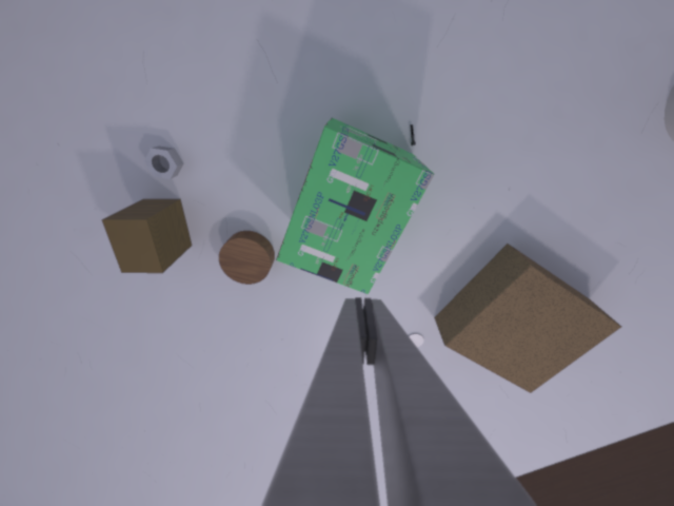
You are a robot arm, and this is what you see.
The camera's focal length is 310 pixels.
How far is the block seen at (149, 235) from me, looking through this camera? Approximately 26.4cm.
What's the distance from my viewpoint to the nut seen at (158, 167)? 29.0cm or so.
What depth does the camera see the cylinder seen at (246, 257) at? That's 31.4cm.
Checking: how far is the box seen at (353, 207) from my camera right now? Depth: 22.0cm.
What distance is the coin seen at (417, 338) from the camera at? 37.5cm, roughly.
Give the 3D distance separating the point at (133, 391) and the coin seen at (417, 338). Close to 40.2cm.
